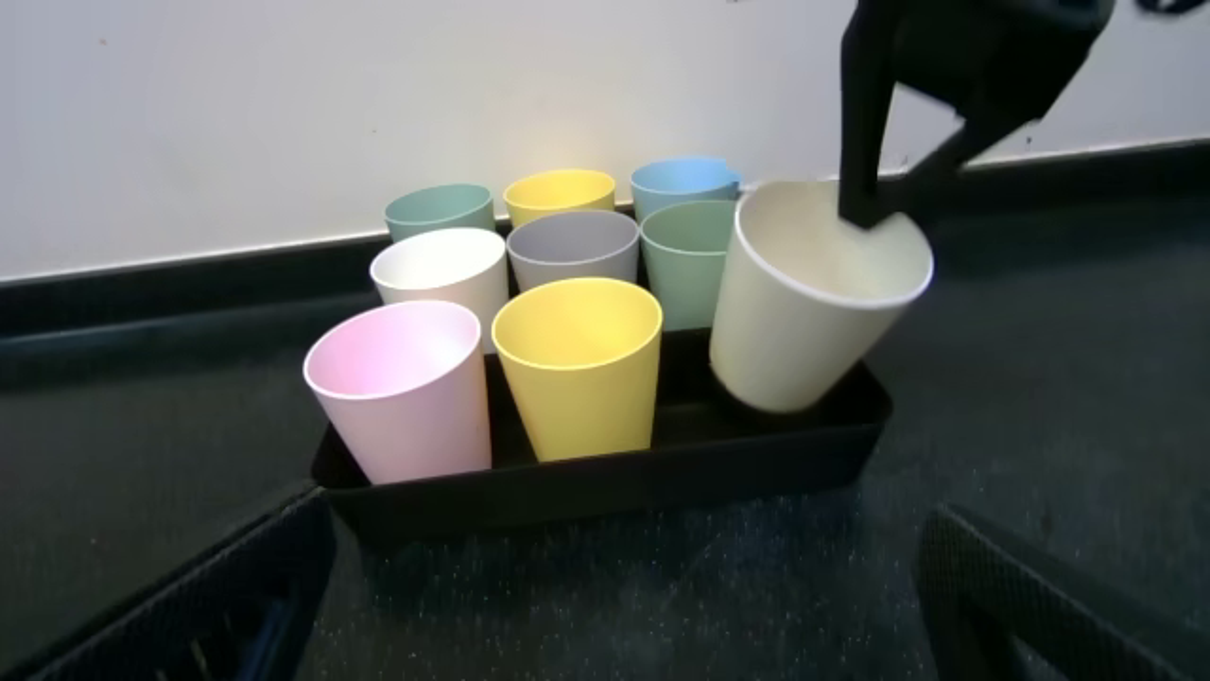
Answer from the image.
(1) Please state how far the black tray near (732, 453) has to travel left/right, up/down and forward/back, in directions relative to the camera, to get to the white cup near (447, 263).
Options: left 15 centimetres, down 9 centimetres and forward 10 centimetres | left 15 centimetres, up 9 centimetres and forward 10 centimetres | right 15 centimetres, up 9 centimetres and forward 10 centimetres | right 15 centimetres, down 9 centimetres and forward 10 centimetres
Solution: left 15 centimetres, up 9 centimetres and forward 10 centimetres
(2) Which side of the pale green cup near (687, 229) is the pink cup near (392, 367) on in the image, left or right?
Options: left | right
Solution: left
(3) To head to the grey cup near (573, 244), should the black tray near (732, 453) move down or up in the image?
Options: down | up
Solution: up
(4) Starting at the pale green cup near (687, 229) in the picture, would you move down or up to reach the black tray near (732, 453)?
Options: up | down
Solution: down
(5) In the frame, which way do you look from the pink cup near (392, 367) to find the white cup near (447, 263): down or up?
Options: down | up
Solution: up
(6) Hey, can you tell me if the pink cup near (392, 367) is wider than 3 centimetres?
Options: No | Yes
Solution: Yes
